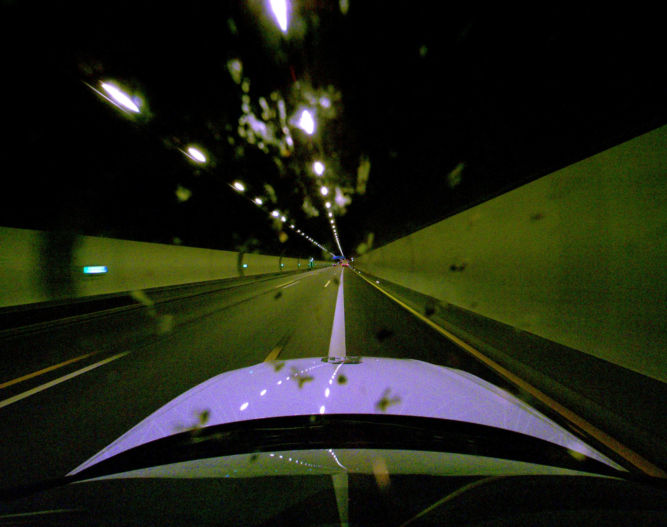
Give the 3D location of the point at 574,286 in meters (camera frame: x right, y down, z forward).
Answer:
(4.01, 0.41, 4.24)

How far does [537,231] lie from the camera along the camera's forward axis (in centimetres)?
507

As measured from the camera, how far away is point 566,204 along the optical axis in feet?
14.3

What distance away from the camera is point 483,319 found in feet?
19.8

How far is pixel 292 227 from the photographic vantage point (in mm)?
40060

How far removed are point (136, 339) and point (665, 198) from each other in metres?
8.95

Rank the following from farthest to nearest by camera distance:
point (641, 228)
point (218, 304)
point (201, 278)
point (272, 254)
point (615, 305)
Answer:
point (272, 254)
point (201, 278)
point (218, 304)
point (615, 305)
point (641, 228)

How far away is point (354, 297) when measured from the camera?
435 inches

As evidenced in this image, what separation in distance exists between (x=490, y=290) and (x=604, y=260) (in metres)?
2.85

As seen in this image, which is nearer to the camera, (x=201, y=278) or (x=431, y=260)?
(x=431, y=260)

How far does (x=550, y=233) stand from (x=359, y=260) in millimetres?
55940

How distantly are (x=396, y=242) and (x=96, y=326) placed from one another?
15286 millimetres

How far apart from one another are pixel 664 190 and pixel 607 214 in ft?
2.29

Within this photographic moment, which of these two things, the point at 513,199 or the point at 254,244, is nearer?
the point at 513,199

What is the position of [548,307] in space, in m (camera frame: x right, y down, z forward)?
(3.92, 0.84, 4.65)

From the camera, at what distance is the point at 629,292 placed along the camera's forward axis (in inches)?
134

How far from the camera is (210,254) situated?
2406 cm

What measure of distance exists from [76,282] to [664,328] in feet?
61.6

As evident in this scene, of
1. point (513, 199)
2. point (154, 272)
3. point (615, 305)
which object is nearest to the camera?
point (615, 305)

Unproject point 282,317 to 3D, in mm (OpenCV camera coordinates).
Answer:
(-1602, 1587, 7201)

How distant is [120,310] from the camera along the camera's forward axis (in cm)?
822

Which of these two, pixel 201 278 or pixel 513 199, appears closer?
pixel 513 199

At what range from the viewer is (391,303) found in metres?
9.34
